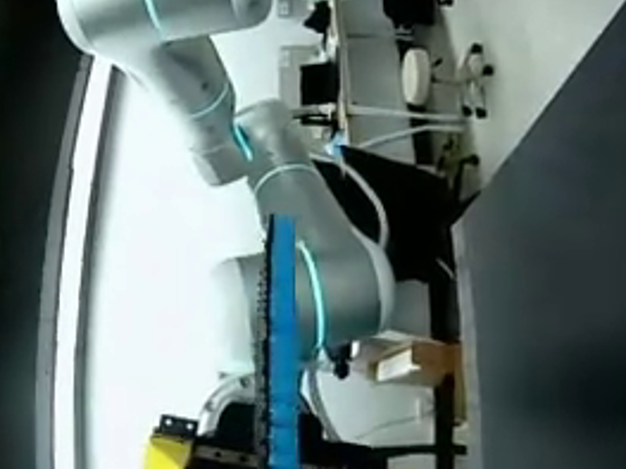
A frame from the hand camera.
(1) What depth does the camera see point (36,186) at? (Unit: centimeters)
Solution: 318.8cm
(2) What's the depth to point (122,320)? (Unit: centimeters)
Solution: 317.9cm
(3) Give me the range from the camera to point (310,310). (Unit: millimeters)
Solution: 423mm
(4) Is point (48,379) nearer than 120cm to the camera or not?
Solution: no
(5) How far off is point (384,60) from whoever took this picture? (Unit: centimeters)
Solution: 395.5cm
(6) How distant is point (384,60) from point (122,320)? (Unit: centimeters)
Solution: 283.4cm
